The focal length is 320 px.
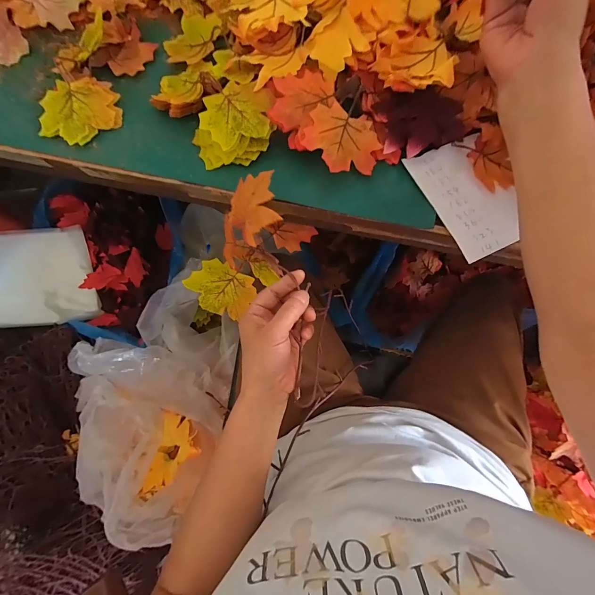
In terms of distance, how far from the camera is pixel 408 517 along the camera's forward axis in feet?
0.820

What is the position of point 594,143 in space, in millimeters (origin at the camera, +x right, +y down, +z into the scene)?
(236, -123, 255)

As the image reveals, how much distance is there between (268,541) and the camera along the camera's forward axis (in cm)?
25.6

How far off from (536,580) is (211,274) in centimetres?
40.6

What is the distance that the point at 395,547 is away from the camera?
233 mm

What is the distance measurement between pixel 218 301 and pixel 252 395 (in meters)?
0.155

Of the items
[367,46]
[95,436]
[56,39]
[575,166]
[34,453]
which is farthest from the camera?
[34,453]

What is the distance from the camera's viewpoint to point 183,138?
0.401 m

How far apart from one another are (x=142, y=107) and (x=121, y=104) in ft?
0.097

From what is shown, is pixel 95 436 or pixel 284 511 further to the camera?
pixel 95 436

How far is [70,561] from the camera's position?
0.710 metres

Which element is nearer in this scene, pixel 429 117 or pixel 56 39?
pixel 429 117

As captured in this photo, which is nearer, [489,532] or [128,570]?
[489,532]

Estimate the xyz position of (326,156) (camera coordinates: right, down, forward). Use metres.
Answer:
(0.032, -0.159, 0.362)

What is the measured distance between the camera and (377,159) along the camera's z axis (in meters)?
0.384

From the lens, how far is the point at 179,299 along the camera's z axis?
2.200 feet

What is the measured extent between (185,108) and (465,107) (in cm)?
33.7

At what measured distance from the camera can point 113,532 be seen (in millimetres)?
508

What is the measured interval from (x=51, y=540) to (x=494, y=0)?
119.7 centimetres

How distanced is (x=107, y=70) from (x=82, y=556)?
3.193ft

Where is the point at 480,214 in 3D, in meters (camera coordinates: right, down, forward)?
(0.205, -0.092, 0.358)

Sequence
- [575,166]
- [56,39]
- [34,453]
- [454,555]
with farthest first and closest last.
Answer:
[34,453], [56,39], [575,166], [454,555]

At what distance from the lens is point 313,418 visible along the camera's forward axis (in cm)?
44.5
